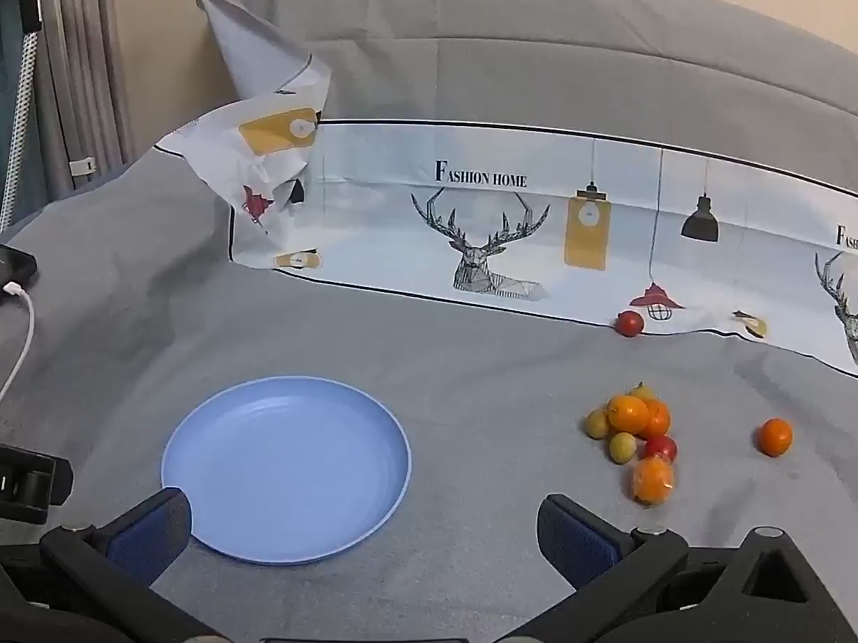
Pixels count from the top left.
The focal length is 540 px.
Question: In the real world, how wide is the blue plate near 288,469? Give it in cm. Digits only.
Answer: 19.5

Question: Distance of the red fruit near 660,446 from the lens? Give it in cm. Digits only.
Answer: 41.2

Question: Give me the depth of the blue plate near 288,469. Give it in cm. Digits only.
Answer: 42.0

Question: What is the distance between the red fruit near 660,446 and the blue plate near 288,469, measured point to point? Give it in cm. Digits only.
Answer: 31.9

